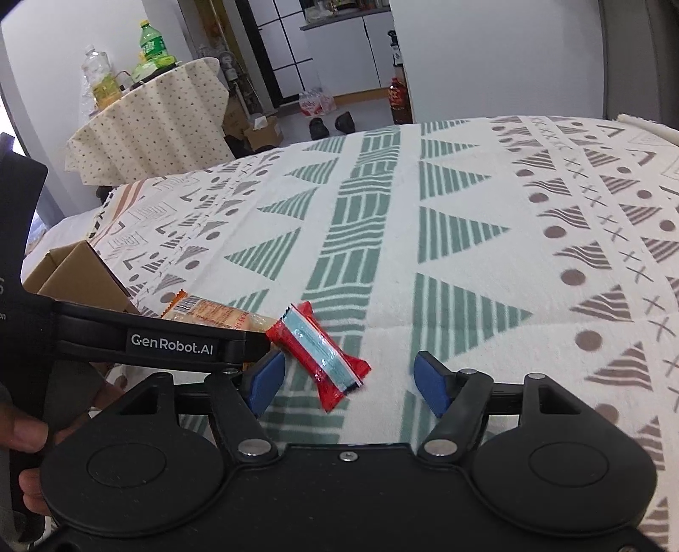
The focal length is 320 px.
Tell me the distance from the camera to point (247, 72). Measure in centimeters. Leave out the unit. 265.7
Depth to point (450, 412), please. Measure in centimeters. Leave out the unit. 7.0
Straight-line distance, point (247, 72) to point (450, 412)? Measure in centimeters. Leave out the unit. 354.5
What is the distance between the camera and point (392, 372)? Measure in centimeters. Leave out the unit. 16.3
